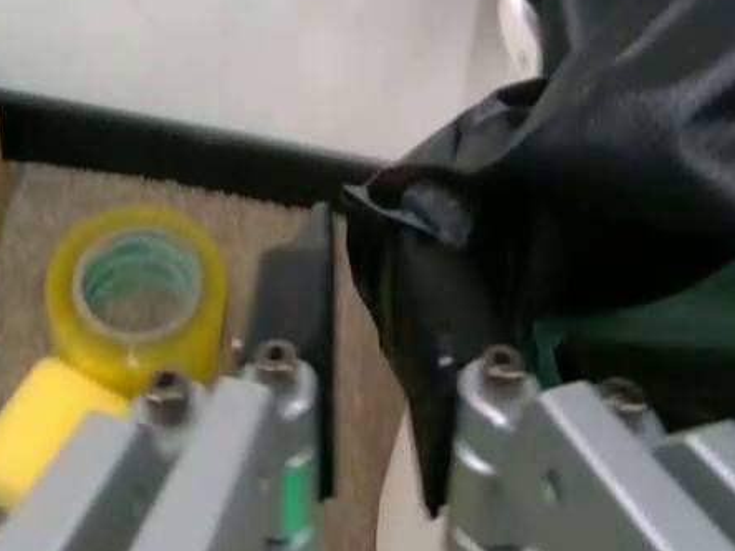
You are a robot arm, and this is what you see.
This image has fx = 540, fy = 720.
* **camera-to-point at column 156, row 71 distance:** 42.9 centimetres
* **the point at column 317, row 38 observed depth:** 43.1 centimetres
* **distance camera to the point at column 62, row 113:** 43.3 centimetres
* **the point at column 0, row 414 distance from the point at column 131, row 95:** 22.3 centimetres
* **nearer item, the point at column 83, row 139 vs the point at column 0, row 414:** the point at column 0, row 414
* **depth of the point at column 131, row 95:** 43.7 centimetres
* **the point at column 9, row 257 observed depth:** 39.6 centimetres
